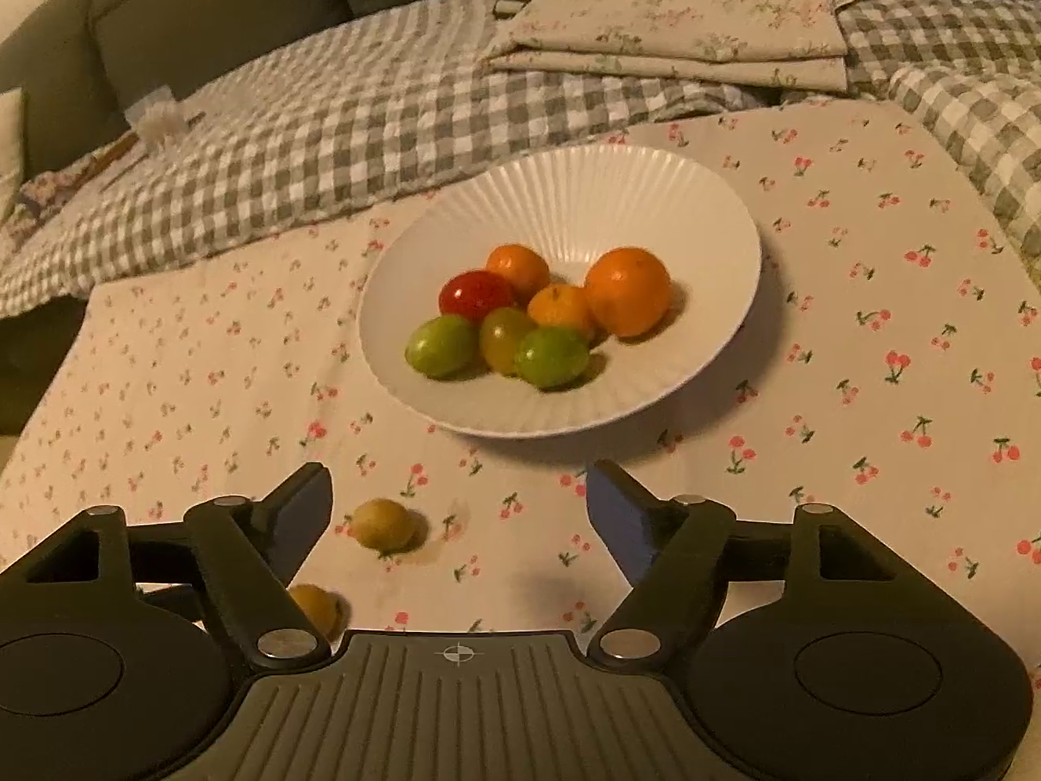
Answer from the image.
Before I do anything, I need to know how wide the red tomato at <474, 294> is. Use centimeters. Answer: It measures about 2.5 centimeters.
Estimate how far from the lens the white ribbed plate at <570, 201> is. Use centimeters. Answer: Somewhere near 35.0 centimeters.
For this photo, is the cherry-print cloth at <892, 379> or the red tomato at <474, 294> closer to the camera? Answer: The cherry-print cloth, I think.
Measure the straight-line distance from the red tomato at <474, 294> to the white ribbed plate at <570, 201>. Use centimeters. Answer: Straight line: 10.3 centimeters.
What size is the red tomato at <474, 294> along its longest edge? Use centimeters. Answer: Around 3.7 centimeters, longest side.
